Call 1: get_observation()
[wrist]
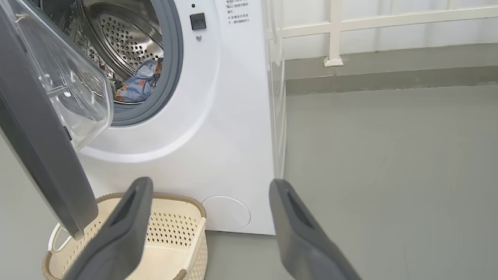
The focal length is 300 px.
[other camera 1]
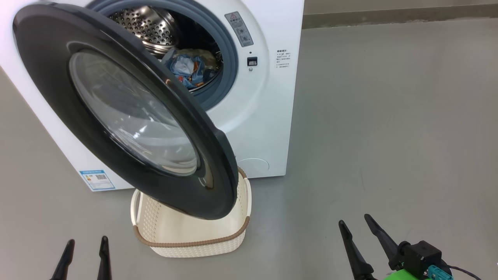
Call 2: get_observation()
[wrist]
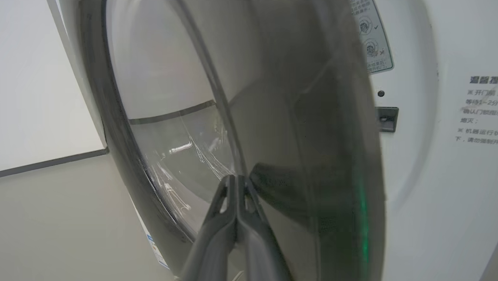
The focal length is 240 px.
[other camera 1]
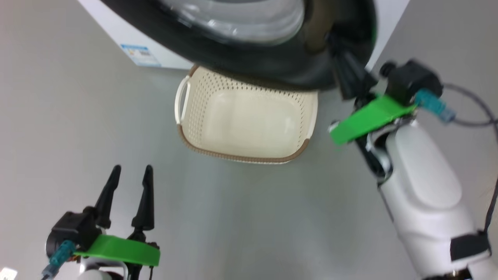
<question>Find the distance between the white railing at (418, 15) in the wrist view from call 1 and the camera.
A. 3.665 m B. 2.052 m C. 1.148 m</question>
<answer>C. 1.148 m</answer>
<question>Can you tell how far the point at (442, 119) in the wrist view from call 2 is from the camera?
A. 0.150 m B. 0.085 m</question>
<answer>A. 0.150 m</answer>
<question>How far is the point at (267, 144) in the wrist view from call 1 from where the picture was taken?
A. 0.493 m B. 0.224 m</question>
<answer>A. 0.493 m</answer>
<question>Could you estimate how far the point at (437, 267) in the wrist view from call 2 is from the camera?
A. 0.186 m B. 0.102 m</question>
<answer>A. 0.186 m</answer>
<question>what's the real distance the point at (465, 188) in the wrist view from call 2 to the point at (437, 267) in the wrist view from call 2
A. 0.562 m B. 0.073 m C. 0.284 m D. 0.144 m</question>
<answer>B. 0.073 m</answer>
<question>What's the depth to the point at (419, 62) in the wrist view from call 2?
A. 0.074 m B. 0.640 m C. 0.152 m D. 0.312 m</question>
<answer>C. 0.152 m</answer>
